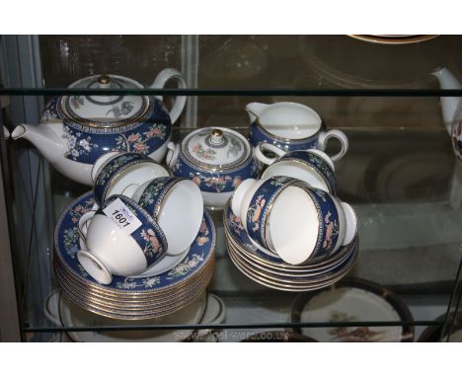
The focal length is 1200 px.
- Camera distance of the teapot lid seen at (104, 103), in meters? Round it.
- Approximately 1.57 meters
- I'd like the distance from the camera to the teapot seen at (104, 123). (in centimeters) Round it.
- Approximately 157 centimeters
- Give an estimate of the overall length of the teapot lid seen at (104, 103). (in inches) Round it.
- Approximately 5 inches
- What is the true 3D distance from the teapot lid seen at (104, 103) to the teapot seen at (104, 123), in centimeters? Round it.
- Approximately 3 centimeters
